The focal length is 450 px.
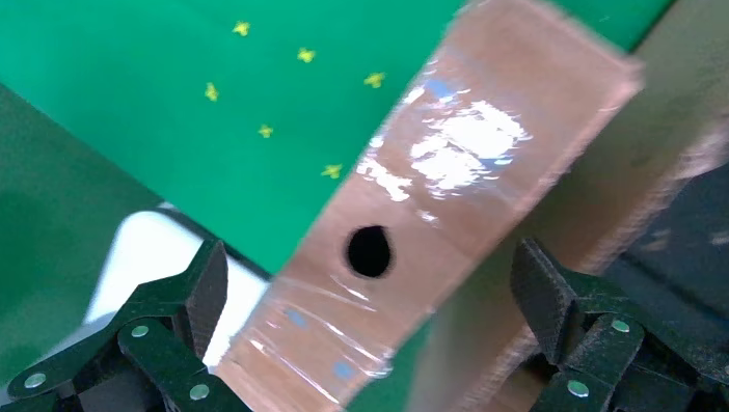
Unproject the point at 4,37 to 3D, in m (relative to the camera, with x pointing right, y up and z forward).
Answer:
(-0.388, 0.182, 0.473)

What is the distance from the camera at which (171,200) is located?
49.0 centimetres

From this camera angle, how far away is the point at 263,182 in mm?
453

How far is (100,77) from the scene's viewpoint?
1.519 feet

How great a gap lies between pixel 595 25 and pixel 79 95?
1.622ft

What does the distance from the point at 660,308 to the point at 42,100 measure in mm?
657

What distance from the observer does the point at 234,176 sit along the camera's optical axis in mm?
461

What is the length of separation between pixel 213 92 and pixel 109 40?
122 millimetres

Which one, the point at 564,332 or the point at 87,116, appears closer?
the point at 564,332

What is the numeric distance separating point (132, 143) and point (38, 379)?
45.2 centimetres

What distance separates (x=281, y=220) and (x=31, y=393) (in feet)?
1.26

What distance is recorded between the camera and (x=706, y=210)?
1.196 feet

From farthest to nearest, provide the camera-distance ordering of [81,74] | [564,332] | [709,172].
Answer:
1. [81,74]
2. [709,172]
3. [564,332]

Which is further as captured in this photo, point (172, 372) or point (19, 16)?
point (19, 16)

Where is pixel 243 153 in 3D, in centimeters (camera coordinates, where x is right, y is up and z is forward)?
(-12.1, 5.3, 44.9)

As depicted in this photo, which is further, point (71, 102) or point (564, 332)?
point (71, 102)

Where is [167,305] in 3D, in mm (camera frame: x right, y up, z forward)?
(-48, -24, 107)

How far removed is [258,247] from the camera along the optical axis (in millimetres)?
478

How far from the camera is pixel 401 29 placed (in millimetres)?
375

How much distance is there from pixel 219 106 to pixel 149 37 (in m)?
0.10

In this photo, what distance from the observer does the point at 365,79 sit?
39.5cm

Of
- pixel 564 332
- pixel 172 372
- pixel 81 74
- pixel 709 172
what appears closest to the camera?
pixel 172 372

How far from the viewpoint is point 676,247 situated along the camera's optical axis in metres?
0.38
